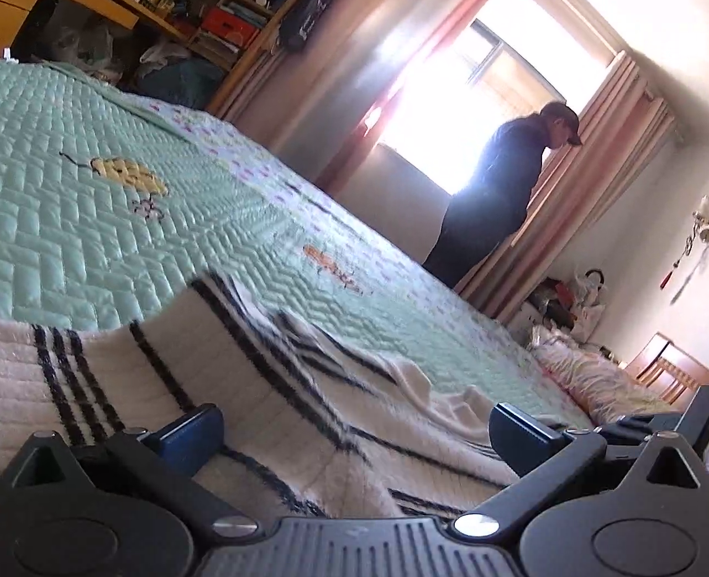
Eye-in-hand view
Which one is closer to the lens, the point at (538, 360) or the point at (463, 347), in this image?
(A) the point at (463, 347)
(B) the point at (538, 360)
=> (A) the point at (463, 347)
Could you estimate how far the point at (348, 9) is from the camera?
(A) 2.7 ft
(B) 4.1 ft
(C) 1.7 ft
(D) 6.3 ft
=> (D) 6.3 ft
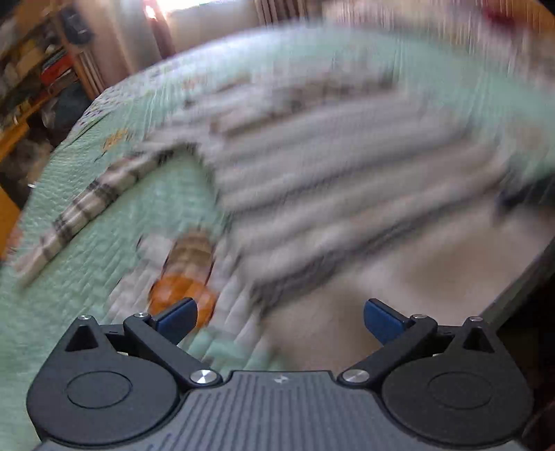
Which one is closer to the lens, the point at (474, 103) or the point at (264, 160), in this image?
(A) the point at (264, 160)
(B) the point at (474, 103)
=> (A) the point at (264, 160)
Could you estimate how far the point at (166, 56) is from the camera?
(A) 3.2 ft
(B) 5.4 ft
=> (B) 5.4 ft
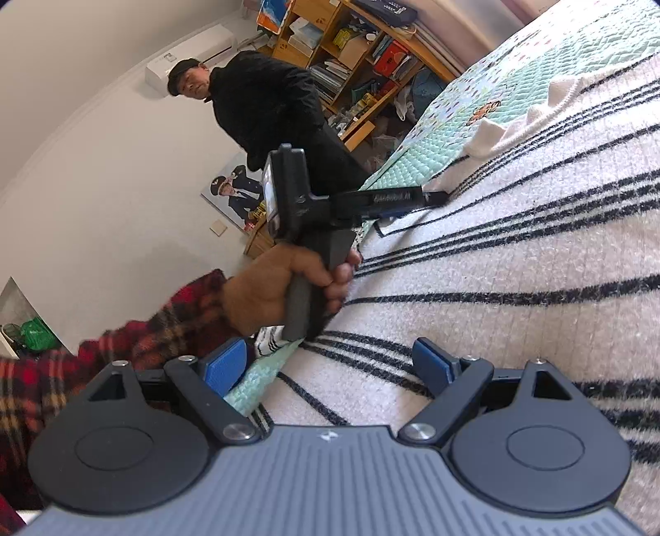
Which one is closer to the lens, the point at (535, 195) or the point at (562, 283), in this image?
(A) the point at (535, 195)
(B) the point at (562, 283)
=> (B) the point at (562, 283)
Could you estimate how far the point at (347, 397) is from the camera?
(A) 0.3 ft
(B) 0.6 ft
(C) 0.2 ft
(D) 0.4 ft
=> (B) 0.6 ft
